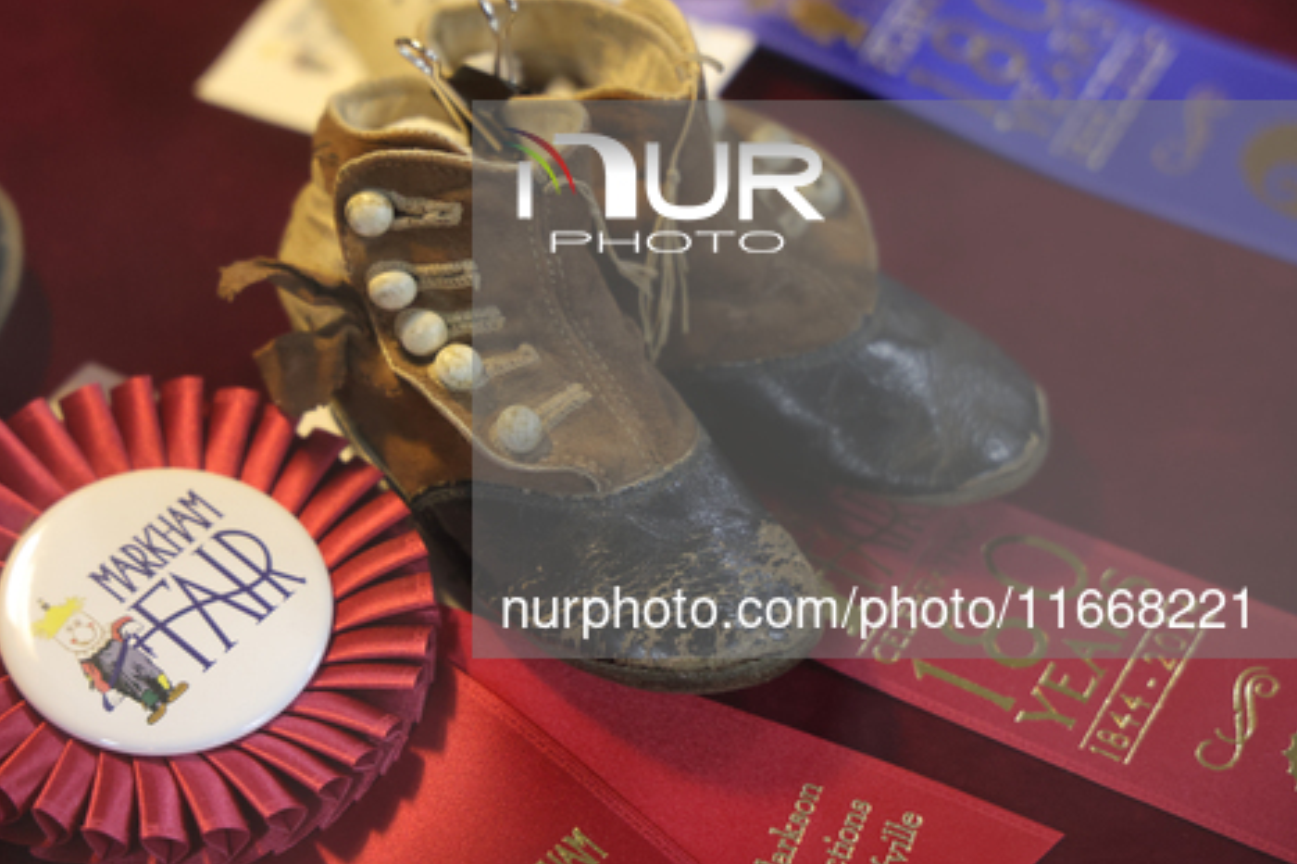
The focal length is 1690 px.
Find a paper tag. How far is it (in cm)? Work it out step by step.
Pixel: (329, 65)
Opposite edges: (201, 76), (756, 43)
Span in pixels = sqrt((756 - 201)^2 + (76 - 43)^2) = 556 px
Actual span ≈ 12.4 cm
Distance = focal length * actual span / span in pixels = 1690 * 12.4 / 556 = 37.7 cm
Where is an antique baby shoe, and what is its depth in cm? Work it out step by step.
Pixel: (784, 306)
Opposite edges: (467, 6), (978, 495)
Span in pixels = sqrt((978 - 467)^2 + (495 - 6)^2) = 707 px
Actual span ≈ 12.4 cm
Distance = focal length * actual span / span in pixels = 1690 * 12.4 / 707 = 29.6 cm
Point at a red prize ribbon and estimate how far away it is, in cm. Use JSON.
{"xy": [126, 784], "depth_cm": 26.0}
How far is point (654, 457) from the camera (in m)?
0.27
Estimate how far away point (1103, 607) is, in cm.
29.7
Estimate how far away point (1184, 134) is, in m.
0.36
